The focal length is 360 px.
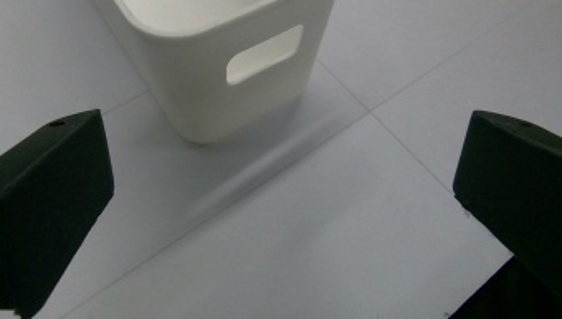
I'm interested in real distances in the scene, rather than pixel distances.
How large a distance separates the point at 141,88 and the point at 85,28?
2.71 inches

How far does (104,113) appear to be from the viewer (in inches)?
8.21

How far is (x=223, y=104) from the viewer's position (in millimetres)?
171

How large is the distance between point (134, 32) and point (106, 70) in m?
0.117

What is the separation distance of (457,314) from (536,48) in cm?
19.6

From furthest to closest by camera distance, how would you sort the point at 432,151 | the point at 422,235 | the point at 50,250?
1. the point at 432,151
2. the point at 422,235
3. the point at 50,250

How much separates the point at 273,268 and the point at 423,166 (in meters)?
0.104

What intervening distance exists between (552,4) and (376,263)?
25.1 cm

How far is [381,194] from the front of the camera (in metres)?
0.199

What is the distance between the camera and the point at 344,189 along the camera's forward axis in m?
0.199

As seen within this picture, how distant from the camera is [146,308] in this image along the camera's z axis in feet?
0.536

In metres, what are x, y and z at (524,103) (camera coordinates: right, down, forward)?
(0.155, -0.036, 0.236)

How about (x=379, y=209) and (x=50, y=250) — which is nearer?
(x=50, y=250)

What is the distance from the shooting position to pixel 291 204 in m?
0.192

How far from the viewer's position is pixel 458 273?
18.3 centimetres

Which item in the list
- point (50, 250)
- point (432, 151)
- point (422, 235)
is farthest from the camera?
point (432, 151)

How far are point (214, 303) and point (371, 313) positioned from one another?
74 millimetres

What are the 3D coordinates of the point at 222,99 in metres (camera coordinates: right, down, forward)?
(-0.028, -0.028, 0.166)

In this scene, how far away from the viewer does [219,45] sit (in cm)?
13.1

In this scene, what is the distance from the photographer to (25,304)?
0.196 feet

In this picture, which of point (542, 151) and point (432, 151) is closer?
point (542, 151)

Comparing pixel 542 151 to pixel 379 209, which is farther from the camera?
pixel 379 209

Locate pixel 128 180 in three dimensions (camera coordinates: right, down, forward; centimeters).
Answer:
(-8.4, 1.2, 19.0)
